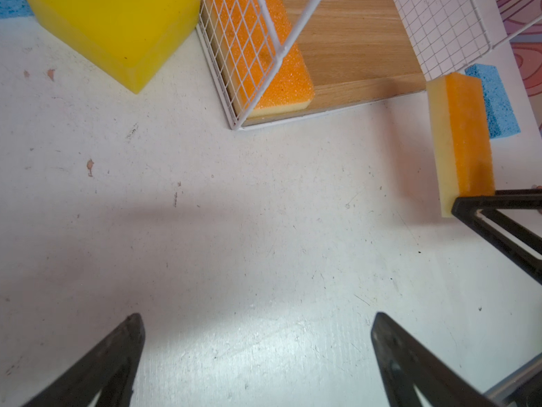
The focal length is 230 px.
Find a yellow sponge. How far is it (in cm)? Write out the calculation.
Pixel: (458, 117)
Edge pixels: (453, 73), (468, 195)
Size in pixels = sqrt((468 - 453)^2 + (195 - 73)^2) = 123 px
True size: about 9.9 cm
Depth = focal length * true size / size in pixels = 230 * 9.9 / 123 = 18.5 cm
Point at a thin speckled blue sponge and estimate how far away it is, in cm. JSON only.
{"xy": [502, 122], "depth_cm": 38.3}
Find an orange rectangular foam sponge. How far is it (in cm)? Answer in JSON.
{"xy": [242, 47], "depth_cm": 16.2}
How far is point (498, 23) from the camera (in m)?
0.519
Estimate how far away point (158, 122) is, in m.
0.175
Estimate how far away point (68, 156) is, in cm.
14.8
